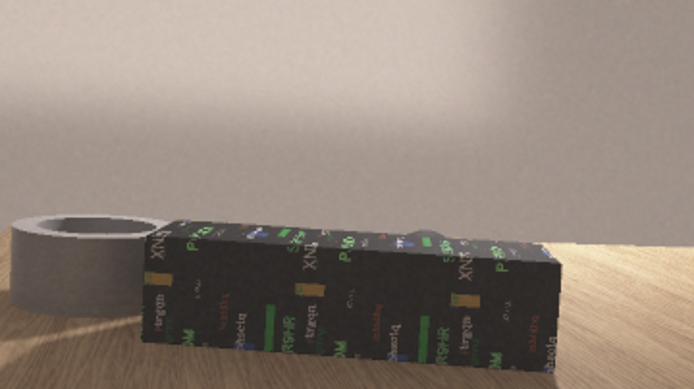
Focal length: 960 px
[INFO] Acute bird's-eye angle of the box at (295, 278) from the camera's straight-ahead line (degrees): 87°
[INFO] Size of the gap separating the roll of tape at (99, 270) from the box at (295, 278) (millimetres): 10 mm
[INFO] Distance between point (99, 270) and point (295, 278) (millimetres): 131 mm
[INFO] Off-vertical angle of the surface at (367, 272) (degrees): 0°
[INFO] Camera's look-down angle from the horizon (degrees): 6°
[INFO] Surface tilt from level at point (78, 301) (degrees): 90°
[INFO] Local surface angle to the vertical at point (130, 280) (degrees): 0°
